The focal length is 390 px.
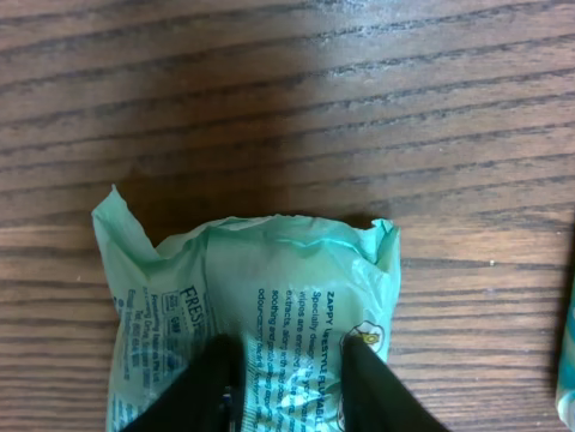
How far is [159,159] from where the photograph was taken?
0.311 ft

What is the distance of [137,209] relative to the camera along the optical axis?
0.099 m

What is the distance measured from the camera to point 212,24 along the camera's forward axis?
85 mm

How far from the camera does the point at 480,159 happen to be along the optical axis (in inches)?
3.86

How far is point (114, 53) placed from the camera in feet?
0.284

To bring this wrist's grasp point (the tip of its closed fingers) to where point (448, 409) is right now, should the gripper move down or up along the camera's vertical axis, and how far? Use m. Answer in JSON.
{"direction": "down", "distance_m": 0.029}

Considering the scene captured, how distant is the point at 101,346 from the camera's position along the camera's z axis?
112mm

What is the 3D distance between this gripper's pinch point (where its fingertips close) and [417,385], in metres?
0.054

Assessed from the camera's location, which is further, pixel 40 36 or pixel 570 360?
pixel 570 360

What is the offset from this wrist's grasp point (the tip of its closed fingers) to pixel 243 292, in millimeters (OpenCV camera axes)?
(-9, -16, -6)

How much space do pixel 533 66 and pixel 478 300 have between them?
2.50 inches

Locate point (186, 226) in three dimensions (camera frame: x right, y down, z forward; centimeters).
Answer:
(-2.6, 0.3, 10.1)

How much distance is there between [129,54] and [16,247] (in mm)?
59

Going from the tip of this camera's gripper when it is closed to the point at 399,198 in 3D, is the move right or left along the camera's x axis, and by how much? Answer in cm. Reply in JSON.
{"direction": "right", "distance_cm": 3.0}

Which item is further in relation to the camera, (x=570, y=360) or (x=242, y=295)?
(x=570, y=360)

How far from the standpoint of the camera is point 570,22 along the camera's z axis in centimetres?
8.8

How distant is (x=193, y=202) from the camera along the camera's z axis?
0.099 m

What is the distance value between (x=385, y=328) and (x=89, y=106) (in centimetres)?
8.8

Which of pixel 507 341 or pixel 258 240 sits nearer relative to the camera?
pixel 258 240

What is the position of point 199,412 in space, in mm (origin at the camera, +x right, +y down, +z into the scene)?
(-14, 32, 63)

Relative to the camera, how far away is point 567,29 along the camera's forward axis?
3.49 inches

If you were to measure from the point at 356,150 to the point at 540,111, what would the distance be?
0.152 feet

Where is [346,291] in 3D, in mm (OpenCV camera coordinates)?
(14, 17, 90)

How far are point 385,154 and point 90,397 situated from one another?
0.113 metres

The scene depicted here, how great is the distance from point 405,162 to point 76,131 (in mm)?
80
